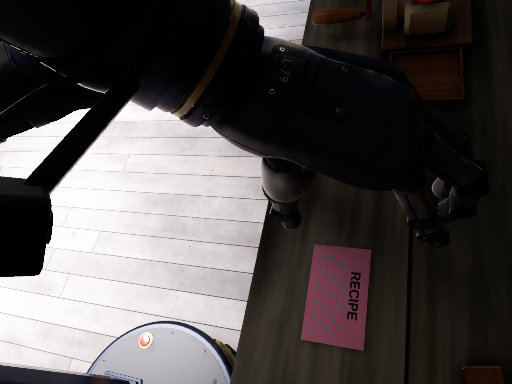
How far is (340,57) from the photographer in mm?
197

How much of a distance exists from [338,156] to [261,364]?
38.9cm

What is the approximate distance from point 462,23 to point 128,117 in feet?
5.842

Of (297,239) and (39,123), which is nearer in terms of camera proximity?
(39,123)

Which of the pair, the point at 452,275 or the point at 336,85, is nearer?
the point at 336,85

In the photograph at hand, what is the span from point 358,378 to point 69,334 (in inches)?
56.92

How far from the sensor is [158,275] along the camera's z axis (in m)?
1.568

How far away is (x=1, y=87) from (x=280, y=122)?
333 millimetres

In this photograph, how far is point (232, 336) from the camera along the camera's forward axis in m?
1.369

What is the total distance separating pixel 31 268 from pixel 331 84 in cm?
13.7

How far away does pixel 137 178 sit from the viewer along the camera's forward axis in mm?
1853

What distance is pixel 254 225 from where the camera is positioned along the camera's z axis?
155.9 cm

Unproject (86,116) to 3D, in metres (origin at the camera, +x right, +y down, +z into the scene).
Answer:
(-0.060, -0.027, 0.136)

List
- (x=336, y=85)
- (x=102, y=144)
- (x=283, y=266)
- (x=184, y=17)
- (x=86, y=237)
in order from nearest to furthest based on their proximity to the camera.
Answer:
(x=184, y=17) → (x=336, y=85) → (x=283, y=266) → (x=86, y=237) → (x=102, y=144)

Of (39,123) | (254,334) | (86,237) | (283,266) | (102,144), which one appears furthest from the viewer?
(102,144)

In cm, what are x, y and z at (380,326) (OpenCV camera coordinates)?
(15.1, 16.3, 46.7)

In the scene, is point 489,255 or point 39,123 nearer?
point 39,123

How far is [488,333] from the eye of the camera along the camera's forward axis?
43.4 centimetres

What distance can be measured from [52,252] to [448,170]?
6.260 ft

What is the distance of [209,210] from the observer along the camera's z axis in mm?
1653

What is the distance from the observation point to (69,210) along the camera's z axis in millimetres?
1874

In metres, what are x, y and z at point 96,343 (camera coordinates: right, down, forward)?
(-0.619, 0.588, 1.497)

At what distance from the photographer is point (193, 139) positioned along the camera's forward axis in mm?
1877
